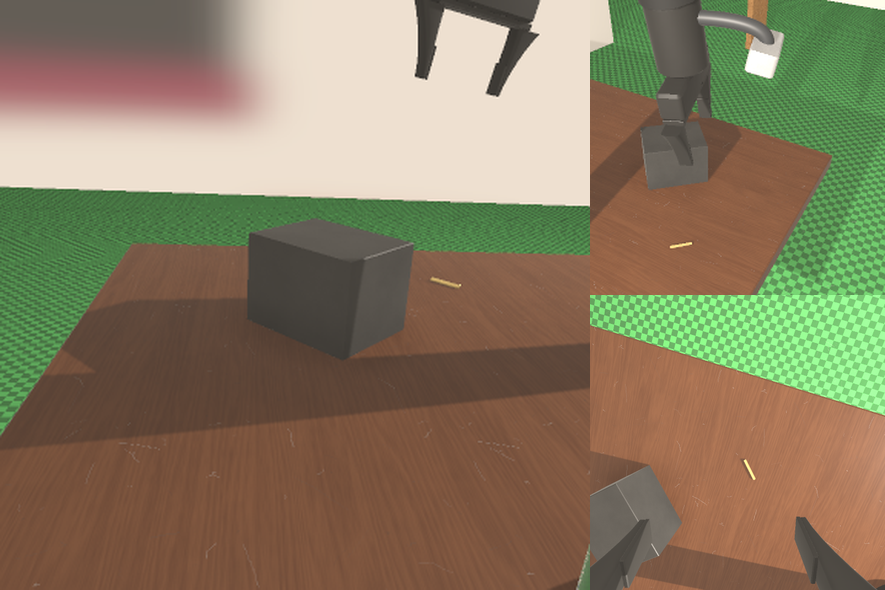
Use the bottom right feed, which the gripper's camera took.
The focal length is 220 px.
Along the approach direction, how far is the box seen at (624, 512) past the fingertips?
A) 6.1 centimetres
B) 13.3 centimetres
B
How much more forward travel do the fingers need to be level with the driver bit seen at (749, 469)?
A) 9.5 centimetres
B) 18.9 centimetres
B
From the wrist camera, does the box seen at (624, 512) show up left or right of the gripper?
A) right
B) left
B
